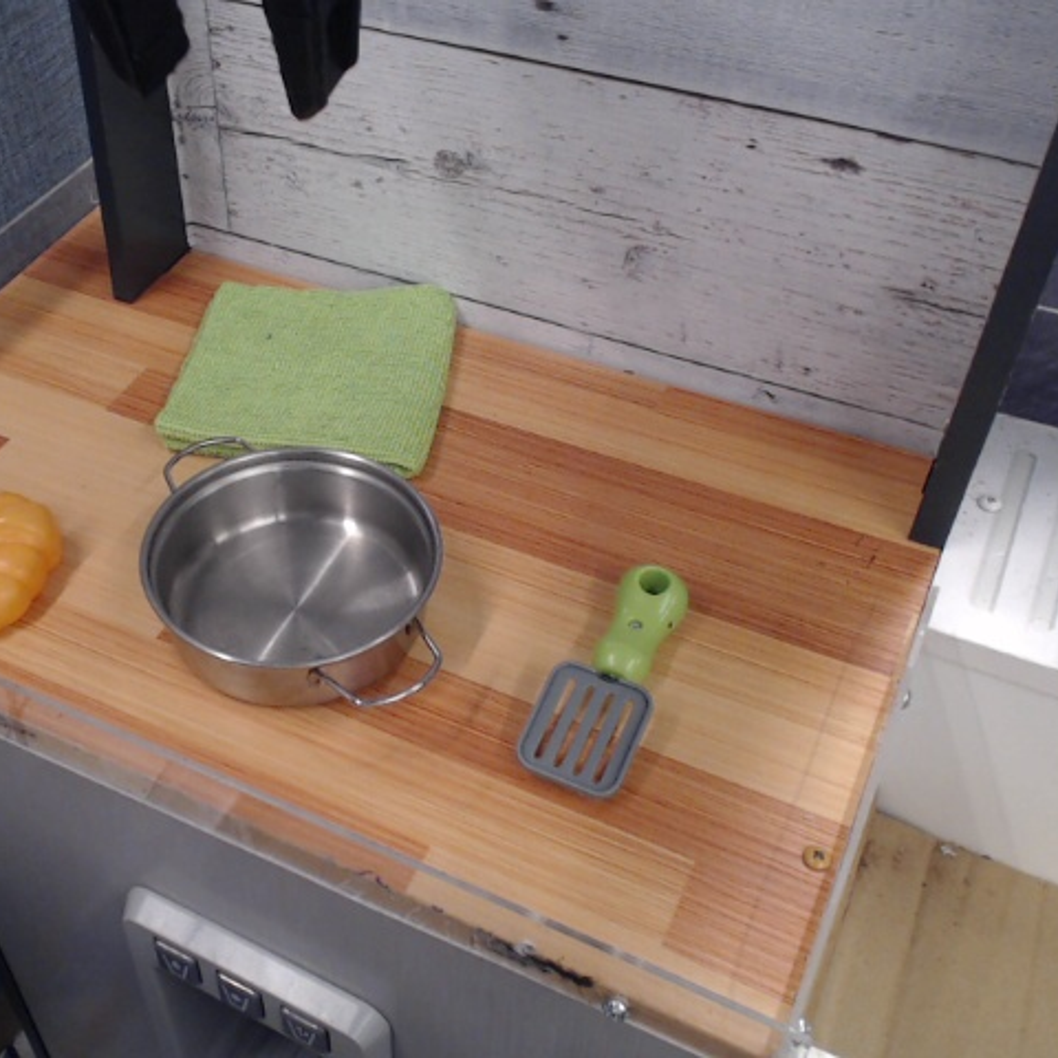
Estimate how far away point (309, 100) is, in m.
0.371
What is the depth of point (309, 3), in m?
0.346
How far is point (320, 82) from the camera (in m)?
0.367
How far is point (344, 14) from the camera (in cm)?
37.2
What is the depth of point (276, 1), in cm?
34.8
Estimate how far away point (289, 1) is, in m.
0.346
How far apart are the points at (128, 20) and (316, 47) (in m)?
0.066
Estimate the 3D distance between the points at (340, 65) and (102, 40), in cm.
7.1
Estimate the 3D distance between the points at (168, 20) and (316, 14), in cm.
7.3
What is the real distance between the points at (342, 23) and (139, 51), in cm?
6.3
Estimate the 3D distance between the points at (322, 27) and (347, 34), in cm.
0.9
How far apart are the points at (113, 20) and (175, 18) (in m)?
0.029
